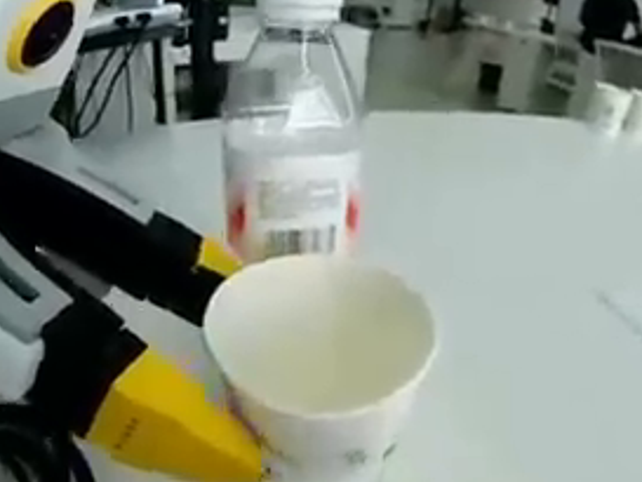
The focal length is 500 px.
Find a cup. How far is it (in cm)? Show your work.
Pixel: (318, 337)
Opposite edges: (235, 410), (437, 339)
Span in the image = sqrt((437 - 235)**2 + (410 - 339)**2) = 214 px
Real span ~ 5.9 cm
Distance from the camera = focal length * real span / span in the image = 500 * 5.9 / 214 = 13.8 cm
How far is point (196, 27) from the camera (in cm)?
58.3
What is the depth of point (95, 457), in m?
0.183
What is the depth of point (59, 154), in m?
0.151
